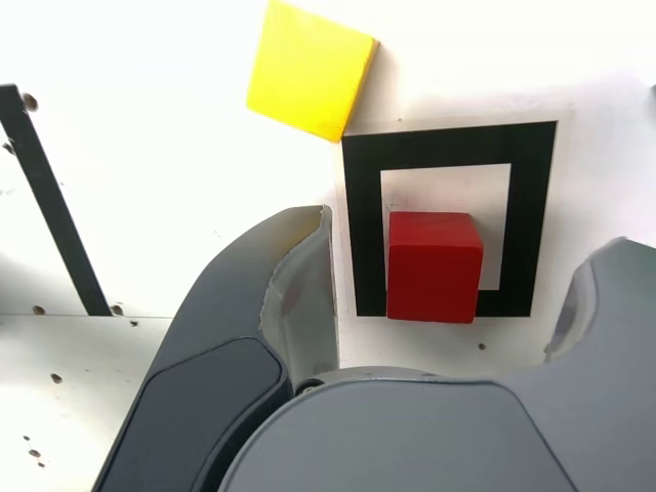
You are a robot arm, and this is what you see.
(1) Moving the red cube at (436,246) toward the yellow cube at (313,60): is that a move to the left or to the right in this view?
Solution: Left
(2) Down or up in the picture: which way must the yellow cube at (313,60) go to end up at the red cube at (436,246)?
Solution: Down
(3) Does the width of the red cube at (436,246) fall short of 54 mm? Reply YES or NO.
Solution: YES
